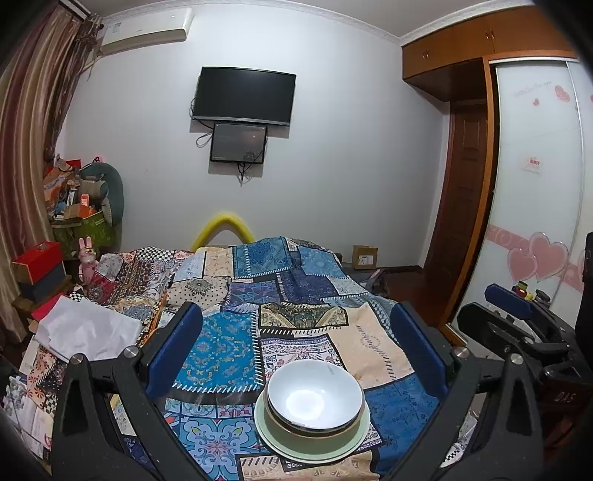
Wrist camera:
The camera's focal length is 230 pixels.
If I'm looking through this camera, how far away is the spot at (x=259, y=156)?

1.55m.

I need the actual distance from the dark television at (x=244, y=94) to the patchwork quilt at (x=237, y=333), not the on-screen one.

1.56m.

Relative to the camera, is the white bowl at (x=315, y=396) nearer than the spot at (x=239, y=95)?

Yes.

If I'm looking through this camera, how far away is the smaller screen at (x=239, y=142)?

1.48m.

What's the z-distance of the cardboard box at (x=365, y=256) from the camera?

1.78m.

